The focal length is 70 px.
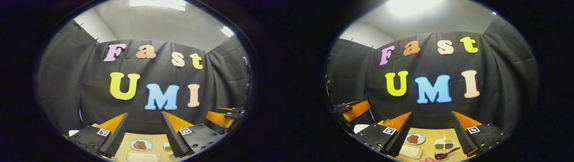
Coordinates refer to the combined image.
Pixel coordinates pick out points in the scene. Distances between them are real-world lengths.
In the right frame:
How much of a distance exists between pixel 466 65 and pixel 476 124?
70.7 cm

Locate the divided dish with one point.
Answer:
(444, 144)

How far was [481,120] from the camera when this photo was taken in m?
0.559

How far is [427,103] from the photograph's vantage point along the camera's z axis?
0.697 m

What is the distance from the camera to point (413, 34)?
1.622 metres

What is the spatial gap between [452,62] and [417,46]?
1.543 ft

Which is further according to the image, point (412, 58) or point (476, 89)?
point (412, 58)

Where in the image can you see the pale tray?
[410, 151]

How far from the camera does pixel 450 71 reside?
0.684 meters

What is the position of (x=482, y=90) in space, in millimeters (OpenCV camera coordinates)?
(534, 101, 603)

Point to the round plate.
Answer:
(414, 138)

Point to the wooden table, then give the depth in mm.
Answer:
[430,134], 520 mm

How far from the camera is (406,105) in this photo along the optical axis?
72.3 cm

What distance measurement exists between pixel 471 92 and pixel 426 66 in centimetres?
54.0

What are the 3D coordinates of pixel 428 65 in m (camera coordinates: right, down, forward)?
(-0.024, -0.199, 0.725)

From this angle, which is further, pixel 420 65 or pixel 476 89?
pixel 420 65

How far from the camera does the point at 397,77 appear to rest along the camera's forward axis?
2.471ft

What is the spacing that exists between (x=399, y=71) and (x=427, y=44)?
0.485 m

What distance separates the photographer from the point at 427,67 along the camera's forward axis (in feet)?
2.380

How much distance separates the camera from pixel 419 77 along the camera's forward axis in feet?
2.395

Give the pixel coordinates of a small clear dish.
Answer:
[441, 155]
